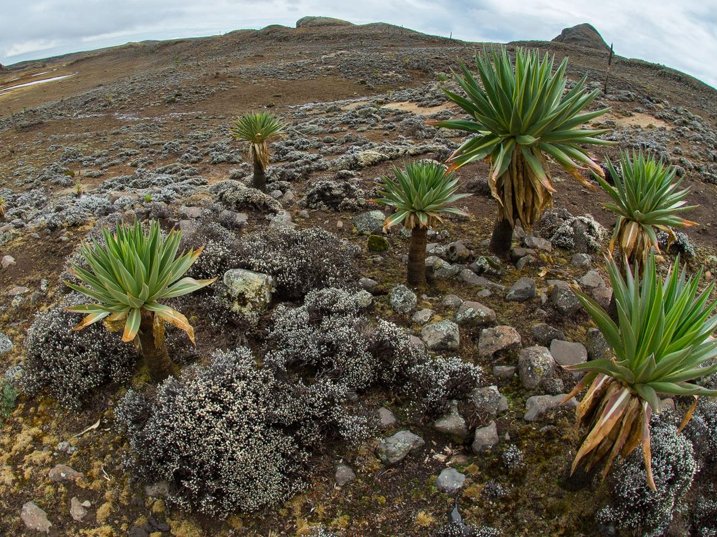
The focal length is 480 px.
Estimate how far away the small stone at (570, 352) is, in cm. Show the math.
Edge pixels: (549, 351), (587, 356)
Physical size ≈ 38.8 cm
Size in the image = √((587 − 549)² + (356 − 351)²) = 38 px
Depth = focal length × physical size / size in the image = 480 × 38.8 / 38 = 490.1 cm
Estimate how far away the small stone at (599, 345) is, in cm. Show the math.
Edge pixels: (593, 327), (593, 360)
Physical size ≈ 34.7 cm
Size in the image = 360 − 327 = 33 px
Depth = focal length × physical size / size in the image = 480 × 34.7 / 33 = 504.7 cm
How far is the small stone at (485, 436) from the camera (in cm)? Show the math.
Edge pixels: (490, 421), (490, 450)
Physical size ≈ 24.5 cm
Size in the image = 450 − 421 = 29 px
Depth = focal length × physical size / size in the image = 480 × 24.5 / 29 = 405.5 cm
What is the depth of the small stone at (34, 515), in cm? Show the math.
Edge pixels: (22, 507), (49, 531)
Physical size ≈ 32.1 cm
Size in the image = √((49 − 22)² + (531 − 507)²) = 36 px
Depth = focal length × physical size / size in the image = 480 × 32.1 / 36 = 428.0 cm
